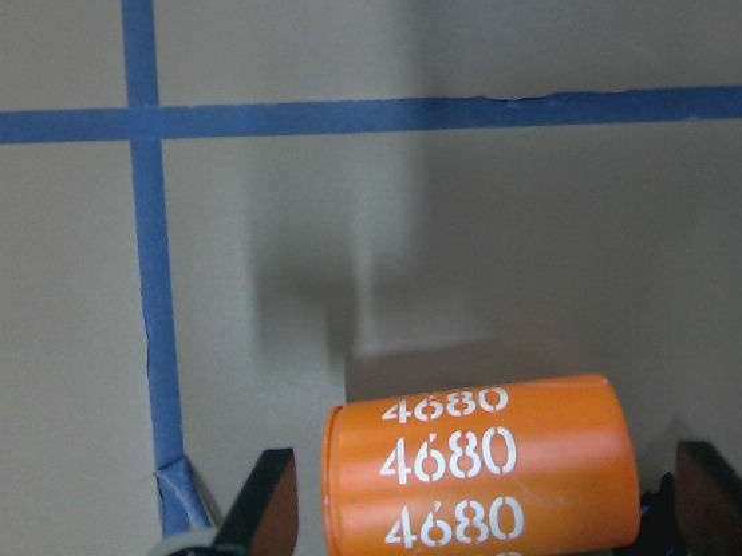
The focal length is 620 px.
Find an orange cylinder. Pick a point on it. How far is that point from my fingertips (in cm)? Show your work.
Where the fingertips would meet: pixel (480, 459), depth ≈ 16.0 cm
Orange cylinder: pixel (504, 469), depth ≈ 14.4 cm
Forward = object depth − fingertip depth = 14.4 − 16.0 = -1.6 cm
Right of the fingertips ≈ 0.4 cm
Down from the fingertips ≈ -0.4 cm
Straight-line distance = √(forward² + right² + down²) = √((-1.6)² + 0.4² + (-0.4)²) = 1.7 cm
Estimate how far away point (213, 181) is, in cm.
19.0
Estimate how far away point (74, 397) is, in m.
0.195
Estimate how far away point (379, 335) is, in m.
0.195
